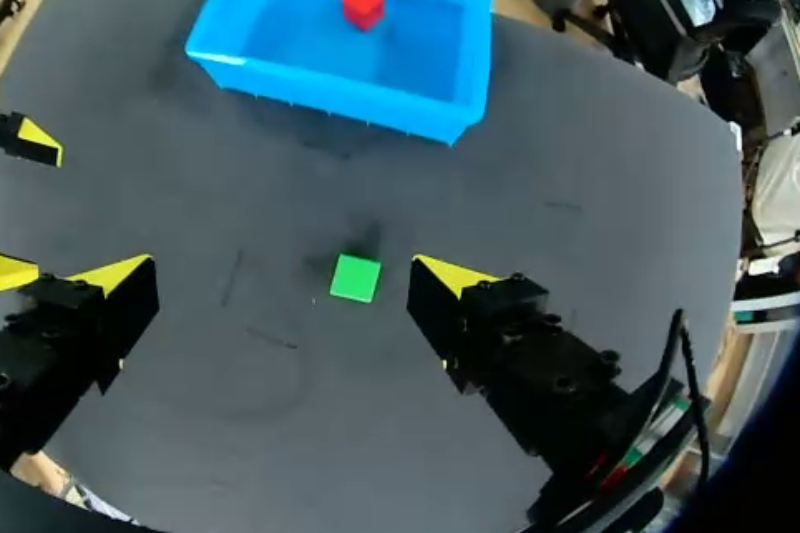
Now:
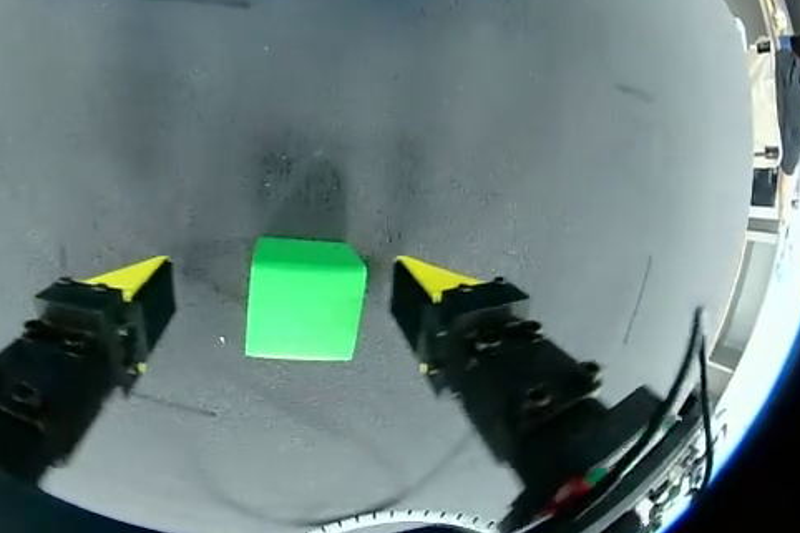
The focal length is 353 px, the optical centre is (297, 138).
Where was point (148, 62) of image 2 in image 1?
[304, 175]
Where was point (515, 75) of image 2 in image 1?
[466, 196]
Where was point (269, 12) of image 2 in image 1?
[358, 161]
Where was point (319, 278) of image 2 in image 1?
[364, 262]
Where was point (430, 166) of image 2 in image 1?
[418, 233]
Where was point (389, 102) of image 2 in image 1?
[403, 204]
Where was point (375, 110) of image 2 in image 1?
[397, 207]
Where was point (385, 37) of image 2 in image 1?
[405, 177]
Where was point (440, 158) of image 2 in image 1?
[423, 230]
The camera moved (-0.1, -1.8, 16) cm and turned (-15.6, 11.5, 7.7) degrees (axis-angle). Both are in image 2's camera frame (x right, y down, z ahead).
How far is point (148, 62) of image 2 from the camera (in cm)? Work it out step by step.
Match in image 1: (304, 175)
Lens distortion: too large to triangulate
Depth ≈ 10.9 cm
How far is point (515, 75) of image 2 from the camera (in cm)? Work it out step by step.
Match in image 1: (466, 196)
Lens distortion: too large to triangulate
Depth ≈ 11.0 cm
